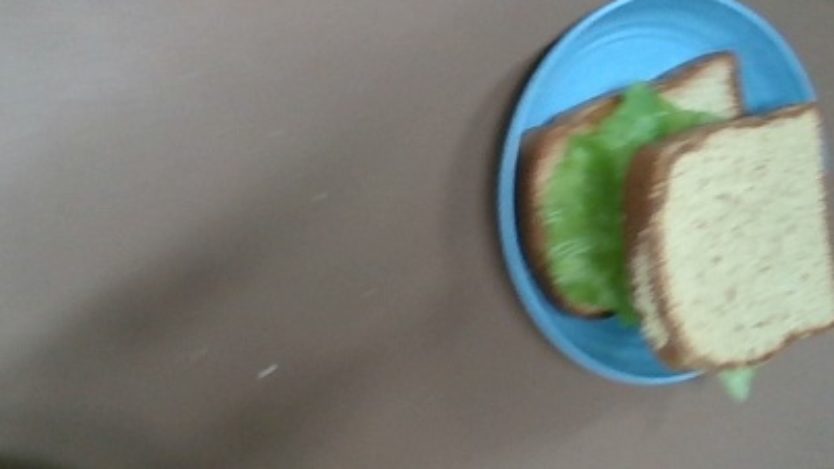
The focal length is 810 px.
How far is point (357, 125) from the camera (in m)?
0.375
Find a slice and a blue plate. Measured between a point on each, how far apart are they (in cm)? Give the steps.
Slice: pixel (731, 266), depth ≈ 35.7 cm
Blue plate: pixel (644, 36), depth ≈ 41.5 cm
Offset across the image ≈ 11.6 cm
Depth offset = 41.5 − 35.7 = 5.8 cm
Distance = √(offset across the image² + depth offset²) = √(11.6² + 5.8²) = 13.0 cm
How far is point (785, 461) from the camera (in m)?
0.479
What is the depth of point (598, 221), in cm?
38.3
